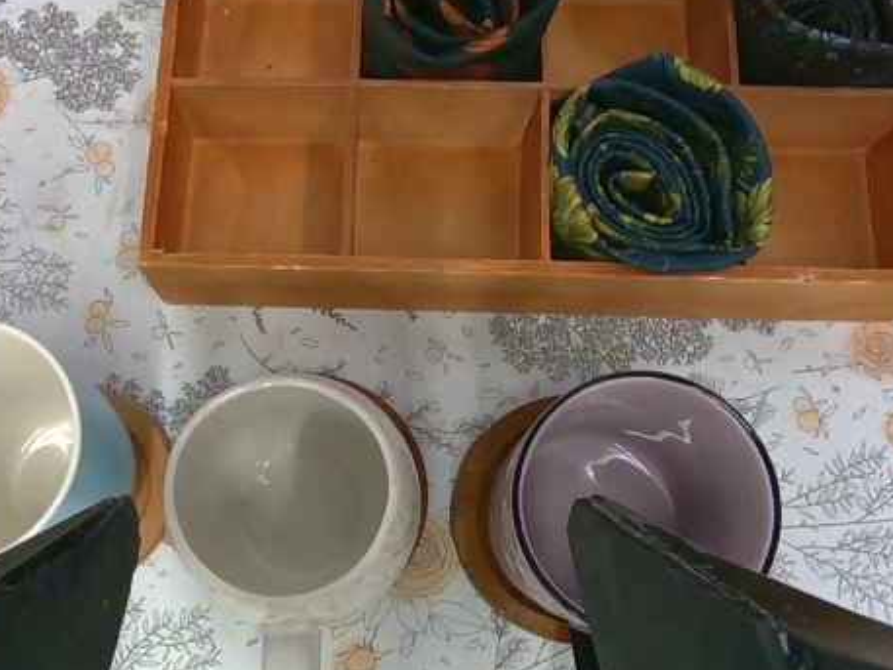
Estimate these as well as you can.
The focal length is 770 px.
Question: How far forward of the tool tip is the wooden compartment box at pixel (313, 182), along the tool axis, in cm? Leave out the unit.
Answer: 24.9

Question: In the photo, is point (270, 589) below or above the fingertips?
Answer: below

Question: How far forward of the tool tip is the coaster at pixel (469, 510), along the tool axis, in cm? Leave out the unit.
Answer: 10.3

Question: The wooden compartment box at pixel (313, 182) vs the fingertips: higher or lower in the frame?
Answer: higher

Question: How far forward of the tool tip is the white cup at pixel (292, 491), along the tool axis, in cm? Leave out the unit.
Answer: 11.3

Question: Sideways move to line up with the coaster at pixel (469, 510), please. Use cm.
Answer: 5.0 right

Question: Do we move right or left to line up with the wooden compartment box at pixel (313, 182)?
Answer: left

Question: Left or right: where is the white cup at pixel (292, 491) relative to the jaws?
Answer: left

